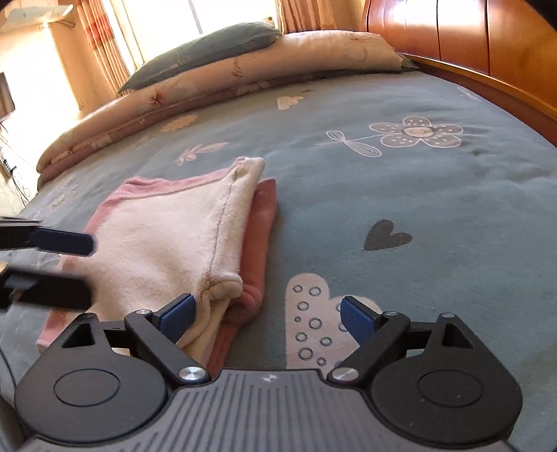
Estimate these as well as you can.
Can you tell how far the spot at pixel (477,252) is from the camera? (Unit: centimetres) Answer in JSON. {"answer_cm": 15.6}
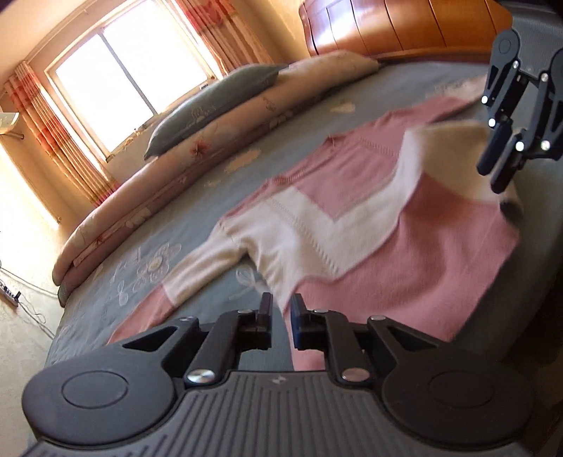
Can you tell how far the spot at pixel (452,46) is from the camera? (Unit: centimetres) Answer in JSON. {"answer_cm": 61.2}
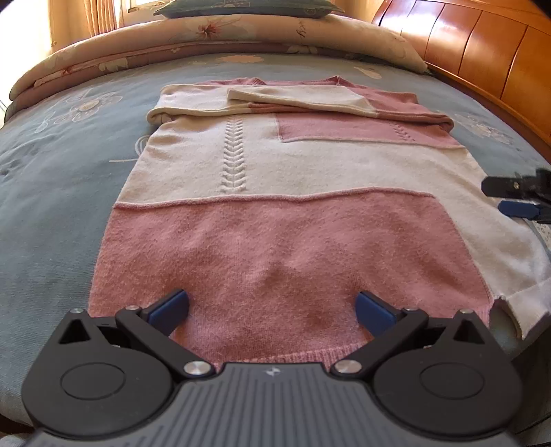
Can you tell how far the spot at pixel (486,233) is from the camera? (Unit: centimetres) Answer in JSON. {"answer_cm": 18.4}
